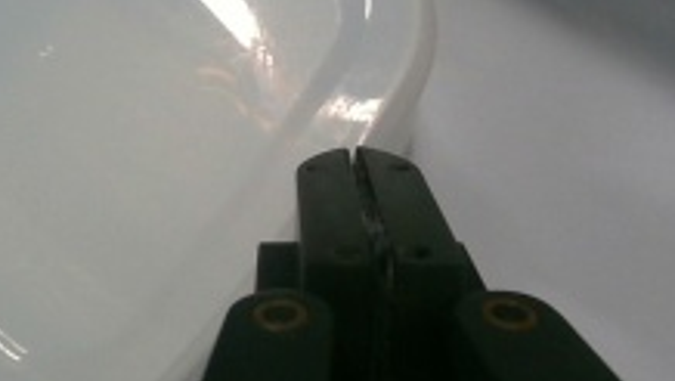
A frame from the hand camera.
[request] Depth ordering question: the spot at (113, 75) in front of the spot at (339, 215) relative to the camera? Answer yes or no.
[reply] No.
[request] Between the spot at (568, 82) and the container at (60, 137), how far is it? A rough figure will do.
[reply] 136 mm.
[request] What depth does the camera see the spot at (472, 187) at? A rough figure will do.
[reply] 173 mm.
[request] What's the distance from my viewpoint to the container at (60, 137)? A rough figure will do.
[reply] 178 mm.
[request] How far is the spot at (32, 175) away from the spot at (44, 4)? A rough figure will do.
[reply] 49 mm.
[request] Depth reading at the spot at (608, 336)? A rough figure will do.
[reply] 159 mm.
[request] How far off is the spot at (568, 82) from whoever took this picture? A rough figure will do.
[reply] 177 mm.
